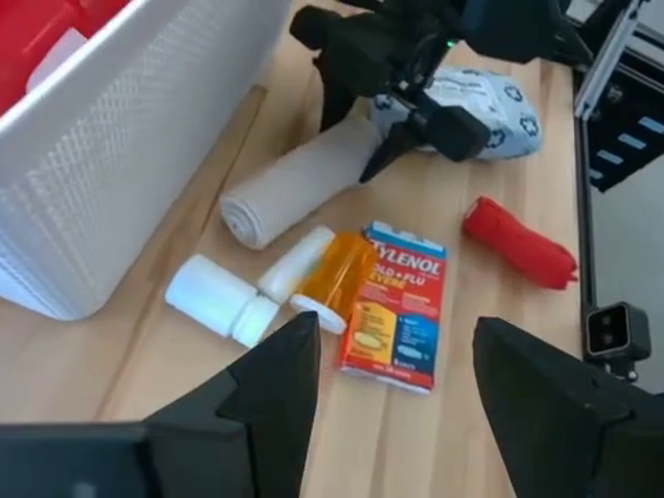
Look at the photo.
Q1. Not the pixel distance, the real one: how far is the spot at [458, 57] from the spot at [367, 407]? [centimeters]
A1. 43.7 centimeters

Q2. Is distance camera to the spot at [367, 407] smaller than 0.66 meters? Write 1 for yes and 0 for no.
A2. 1

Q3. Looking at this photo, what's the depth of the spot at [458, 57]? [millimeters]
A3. 553 millimeters

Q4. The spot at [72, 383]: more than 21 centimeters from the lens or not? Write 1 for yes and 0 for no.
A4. 1

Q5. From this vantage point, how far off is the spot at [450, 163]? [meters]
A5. 0.480 meters

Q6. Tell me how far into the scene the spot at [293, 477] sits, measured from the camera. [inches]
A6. 3.1 inches

